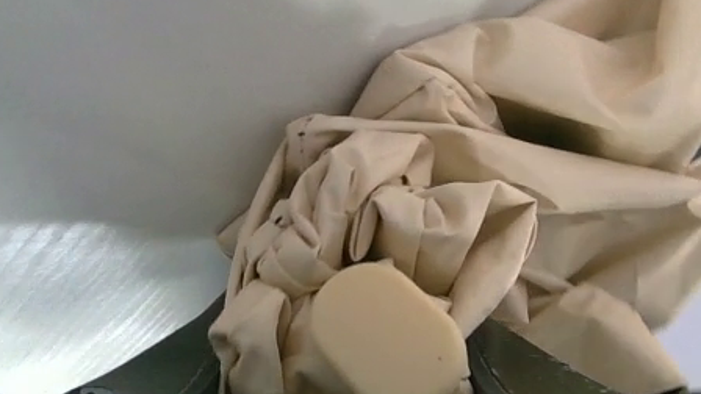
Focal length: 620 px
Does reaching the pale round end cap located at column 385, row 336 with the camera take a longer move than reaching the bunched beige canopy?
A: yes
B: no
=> B: no
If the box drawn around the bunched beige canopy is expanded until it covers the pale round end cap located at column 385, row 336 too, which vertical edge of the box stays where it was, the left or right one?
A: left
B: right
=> B: right
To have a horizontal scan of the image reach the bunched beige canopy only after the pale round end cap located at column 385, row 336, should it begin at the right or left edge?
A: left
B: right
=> A: left
